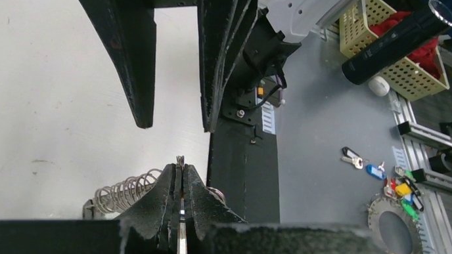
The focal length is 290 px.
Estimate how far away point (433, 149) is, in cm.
71.9
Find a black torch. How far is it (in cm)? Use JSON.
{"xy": [430, 20], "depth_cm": 54.5}
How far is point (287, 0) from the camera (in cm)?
40.4
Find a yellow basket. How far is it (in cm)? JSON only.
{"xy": [412, 83], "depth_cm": 73.3}
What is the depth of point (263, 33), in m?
0.443
